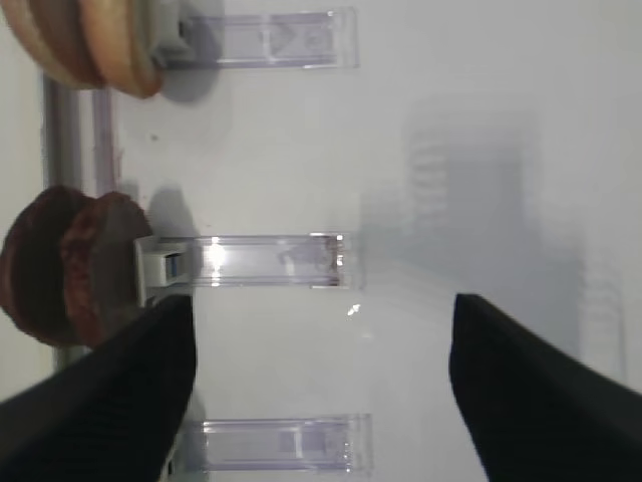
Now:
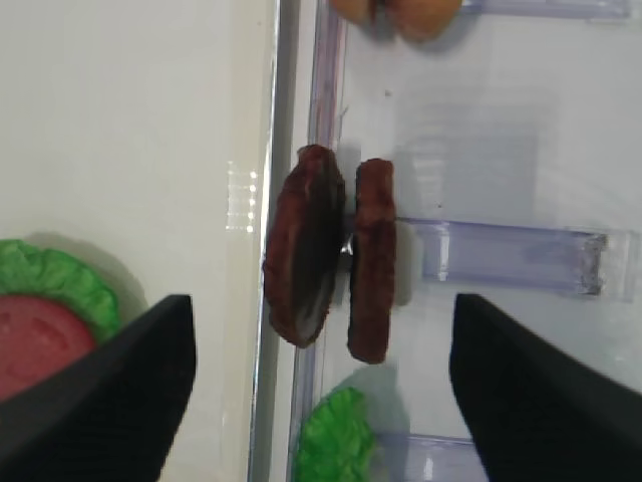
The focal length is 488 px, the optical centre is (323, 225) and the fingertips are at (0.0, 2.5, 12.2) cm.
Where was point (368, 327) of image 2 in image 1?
[81, 322]
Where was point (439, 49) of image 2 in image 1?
[191, 100]
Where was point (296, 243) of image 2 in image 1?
[15, 262]
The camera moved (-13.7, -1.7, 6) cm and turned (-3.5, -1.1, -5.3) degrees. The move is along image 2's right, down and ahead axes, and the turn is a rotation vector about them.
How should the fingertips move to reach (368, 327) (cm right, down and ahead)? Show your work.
In image 1: (81, 322)
Lens distortion: small
Corrected for the turn = (81, 322) rotated by (3.5, 1.1, 5.3) degrees = (88, 269)
Parallax in x = 88 - 368 = -280 px
Pixels from centre = 88 - 323 = -235 px
Depth = (focal length · move right - pixels from centre · move ahead) / parallax = (488 · (-13.7) - (-235) · 6) / (-280) = (-6685.6 - (-1410)) / (-280) = -5275.6 / (-280) = 18.8 cm
Right of the camera = (x - centre x) · depth / focal length = (368 - 323) · 18.8 / 488 = 1.7 cm
Down from the camera = (y - centre y) · depth / focal length = (327 - 225) · 18.8 / 488 = 3.9 cm
From the fingertips = (right, down, depth) - fingertips = (1.7, 3.9, 18.8) - (0.0, 2.5, 12.2) = (1.7, 1.4, 6.6) cm
Between the fingers? no
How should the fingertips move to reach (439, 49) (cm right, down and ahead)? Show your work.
In image 1: (191, 100)
Lens distortion: small
Corrected for the turn = (191, 100) rotated by (3.5, 1.1, 5.3) degrees = (212, 57)
Parallax in x = 212 - 439 = -227 px
Pixels from centre = 212 - 323 = -111 px
Depth = (focal length · move right - pixels from centre · move ahead) / parallax = (488 · (-13.7) - (-111) · 6) / (-227) = (-6685.6 - (-666)) / (-227) = -6019.6 / (-227) = 26.5 cm
Right of the camera ≈ 6.2 cm
Down from the camera ≈ -9.4 cm
From the fingertips = (right, down, depth) - fingertips = (6.2, -9.4, 26.5) - (0.0, 2.5, 12.2) = (6.2, -11.9, 14.3) cm
Between the fingers? no
